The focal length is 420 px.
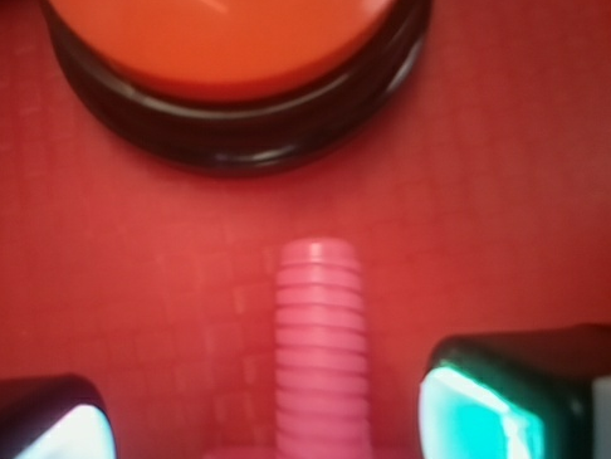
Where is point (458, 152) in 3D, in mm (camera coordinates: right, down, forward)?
(36, -18, 101)

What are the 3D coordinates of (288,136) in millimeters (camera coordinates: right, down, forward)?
(-4, -20, 89)

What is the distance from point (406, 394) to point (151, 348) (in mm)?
61

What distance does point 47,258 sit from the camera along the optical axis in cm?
9.6

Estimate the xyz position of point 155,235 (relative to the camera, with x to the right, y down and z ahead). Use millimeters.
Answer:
(-36, 1, 97)

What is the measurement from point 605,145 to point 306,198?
0.246 ft

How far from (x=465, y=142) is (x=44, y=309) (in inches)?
4.32

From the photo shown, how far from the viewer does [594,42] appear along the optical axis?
10.6 cm

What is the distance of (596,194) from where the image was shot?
0.102 metres

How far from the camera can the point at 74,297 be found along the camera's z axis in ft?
0.311

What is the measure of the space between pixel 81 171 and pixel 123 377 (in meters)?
0.051

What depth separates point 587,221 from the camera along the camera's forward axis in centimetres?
10.1

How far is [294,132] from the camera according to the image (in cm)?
8.8

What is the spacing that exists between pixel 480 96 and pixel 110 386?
0.113 m

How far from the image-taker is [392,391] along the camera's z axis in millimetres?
95

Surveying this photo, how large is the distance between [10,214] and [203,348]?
0.194 ft

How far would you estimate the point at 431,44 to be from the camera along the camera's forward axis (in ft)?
0.341

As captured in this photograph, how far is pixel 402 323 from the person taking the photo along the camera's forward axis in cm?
9.7
